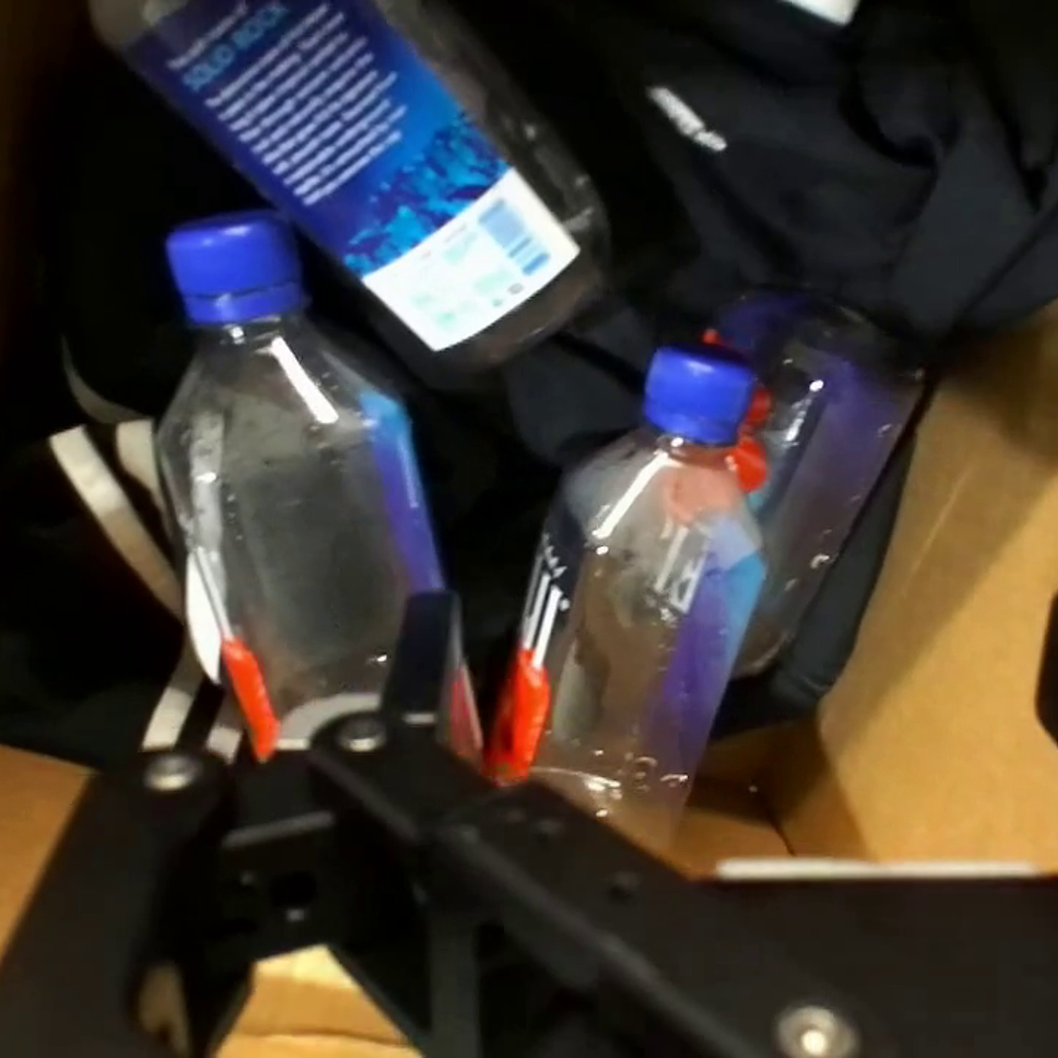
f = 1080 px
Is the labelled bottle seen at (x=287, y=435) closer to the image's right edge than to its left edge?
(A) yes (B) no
(B) no
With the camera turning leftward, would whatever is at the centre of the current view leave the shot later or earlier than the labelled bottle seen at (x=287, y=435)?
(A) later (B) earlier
(B) earlier
